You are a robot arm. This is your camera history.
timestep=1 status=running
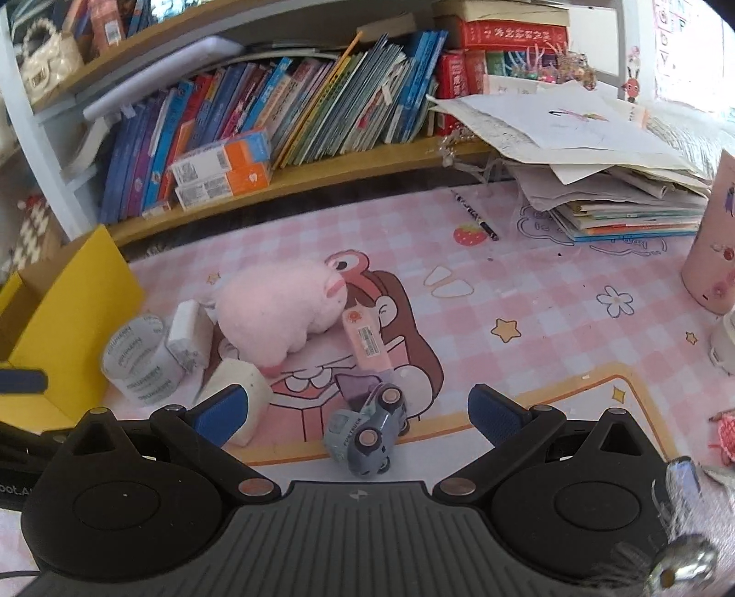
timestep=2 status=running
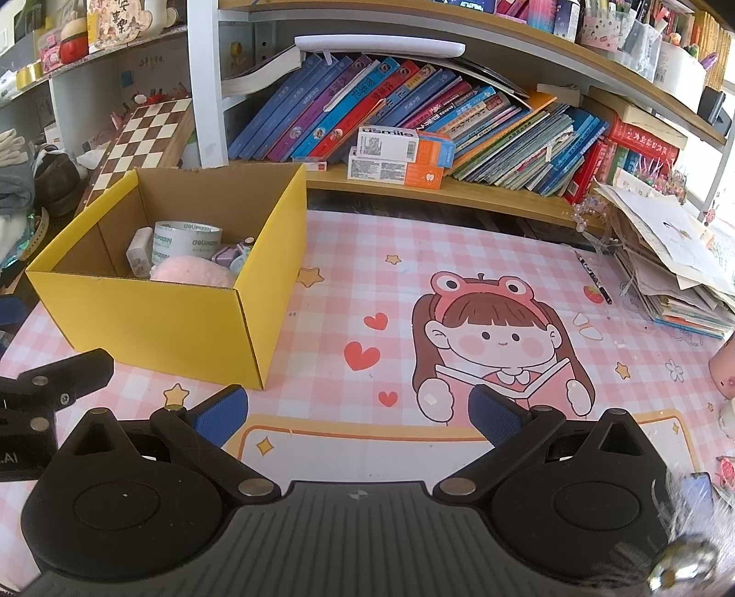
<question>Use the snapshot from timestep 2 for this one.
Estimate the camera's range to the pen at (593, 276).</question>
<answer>0.452 m.</answer>
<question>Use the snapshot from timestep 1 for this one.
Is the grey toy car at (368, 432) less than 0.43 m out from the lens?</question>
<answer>Yes</answer>
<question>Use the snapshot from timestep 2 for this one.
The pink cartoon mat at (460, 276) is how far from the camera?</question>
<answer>Its depth is about 0.426 m.</answer>
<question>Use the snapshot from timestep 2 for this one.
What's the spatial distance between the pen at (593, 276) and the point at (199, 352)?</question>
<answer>roughly 0.550 m</answer>
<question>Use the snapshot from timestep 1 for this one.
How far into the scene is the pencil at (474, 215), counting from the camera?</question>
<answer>Approximately 0.392 m.</answer>
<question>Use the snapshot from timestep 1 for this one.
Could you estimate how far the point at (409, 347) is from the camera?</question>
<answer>Roughly 0.278 m from the viewpoint.</answer>
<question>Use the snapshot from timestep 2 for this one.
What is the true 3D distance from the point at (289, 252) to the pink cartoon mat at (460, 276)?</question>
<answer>~0.219 m</answer>
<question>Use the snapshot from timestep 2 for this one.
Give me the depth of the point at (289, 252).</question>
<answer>Around 0.343 m.</answer>
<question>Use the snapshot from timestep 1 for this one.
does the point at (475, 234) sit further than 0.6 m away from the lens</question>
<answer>No</answer>
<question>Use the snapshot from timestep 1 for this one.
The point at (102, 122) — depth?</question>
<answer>About 0.364 m from the camera.</answer>
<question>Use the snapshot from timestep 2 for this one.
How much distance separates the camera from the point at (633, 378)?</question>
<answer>0.316 m, roughly.</answer>
